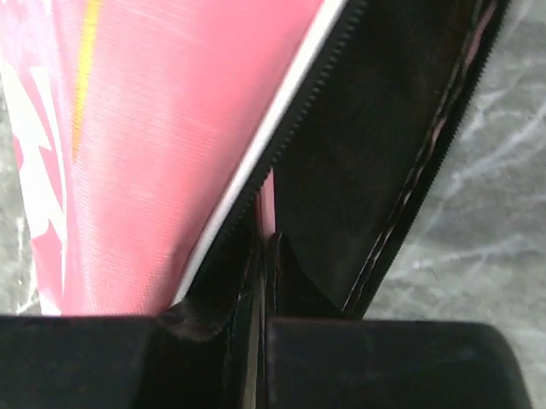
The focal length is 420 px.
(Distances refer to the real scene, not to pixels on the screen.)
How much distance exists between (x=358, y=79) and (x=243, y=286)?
9.9 centimetres

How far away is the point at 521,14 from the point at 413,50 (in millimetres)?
36

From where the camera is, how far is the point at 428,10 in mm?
141

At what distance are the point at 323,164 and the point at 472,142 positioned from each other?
0.190ft

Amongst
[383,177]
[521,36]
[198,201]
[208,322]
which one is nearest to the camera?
[208,322]

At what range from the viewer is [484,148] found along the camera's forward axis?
15.2 cm

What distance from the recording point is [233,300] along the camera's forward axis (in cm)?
8.7

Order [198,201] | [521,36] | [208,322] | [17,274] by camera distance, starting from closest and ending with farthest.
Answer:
[208,322], [198,201], [521,36], [17,274]

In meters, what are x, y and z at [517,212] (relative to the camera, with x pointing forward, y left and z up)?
(0.156, -0.094, -0.003)

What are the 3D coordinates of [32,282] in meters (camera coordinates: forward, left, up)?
(0.276, 0.158, -0.051)

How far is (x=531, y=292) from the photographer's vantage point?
165mm

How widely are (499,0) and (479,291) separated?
0.11 metres

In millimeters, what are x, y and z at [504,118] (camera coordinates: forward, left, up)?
(146, -83, 31)

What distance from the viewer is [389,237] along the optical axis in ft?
0.58

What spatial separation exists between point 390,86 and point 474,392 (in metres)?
0.14

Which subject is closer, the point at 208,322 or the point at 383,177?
the point at 208,322

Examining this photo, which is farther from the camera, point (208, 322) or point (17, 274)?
point (17, 274)

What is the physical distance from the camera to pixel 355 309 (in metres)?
0.20

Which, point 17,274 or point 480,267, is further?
point 17,274

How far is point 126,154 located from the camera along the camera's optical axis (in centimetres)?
10.1

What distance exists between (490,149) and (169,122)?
119 mm

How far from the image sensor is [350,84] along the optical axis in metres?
0.16

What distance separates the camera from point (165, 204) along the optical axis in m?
0.10
